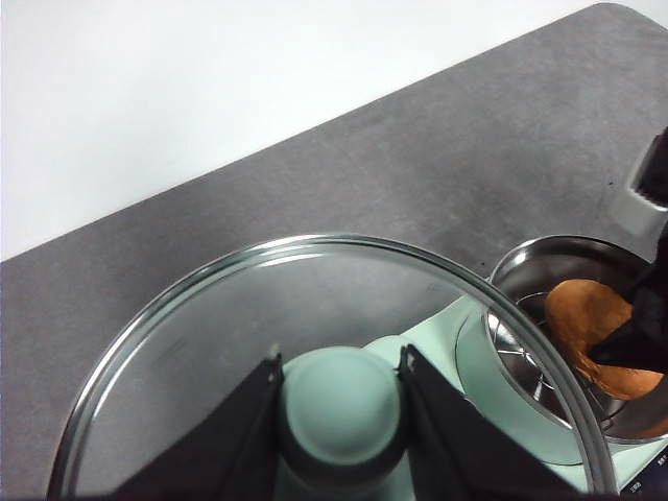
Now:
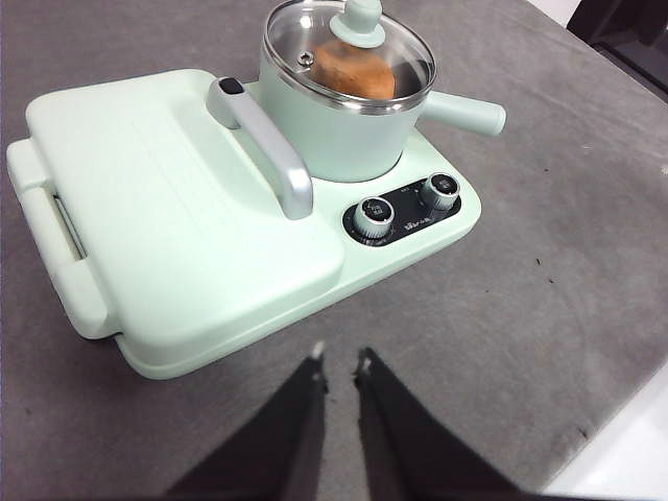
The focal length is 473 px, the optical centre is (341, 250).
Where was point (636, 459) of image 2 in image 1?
out of view
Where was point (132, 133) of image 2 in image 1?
hidden
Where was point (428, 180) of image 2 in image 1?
out of view
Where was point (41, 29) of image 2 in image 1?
[192, 238]
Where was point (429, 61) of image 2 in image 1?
out of view
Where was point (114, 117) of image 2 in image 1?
hidden
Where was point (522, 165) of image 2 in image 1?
out of view
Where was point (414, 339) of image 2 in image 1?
out of view
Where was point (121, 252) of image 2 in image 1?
out of view
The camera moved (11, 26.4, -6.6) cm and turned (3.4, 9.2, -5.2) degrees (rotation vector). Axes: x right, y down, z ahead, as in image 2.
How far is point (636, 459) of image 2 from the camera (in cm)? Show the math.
In image 1: out of view, so can't triangulate
Depth by eye: about 40.9 cm
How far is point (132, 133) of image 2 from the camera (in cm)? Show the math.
In image 1: hidden, so can't triangulate
Depth by eye: about 38.1 cm
